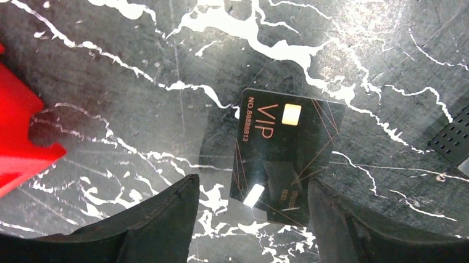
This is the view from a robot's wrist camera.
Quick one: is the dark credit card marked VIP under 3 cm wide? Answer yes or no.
no
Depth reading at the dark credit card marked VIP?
14.2 cm
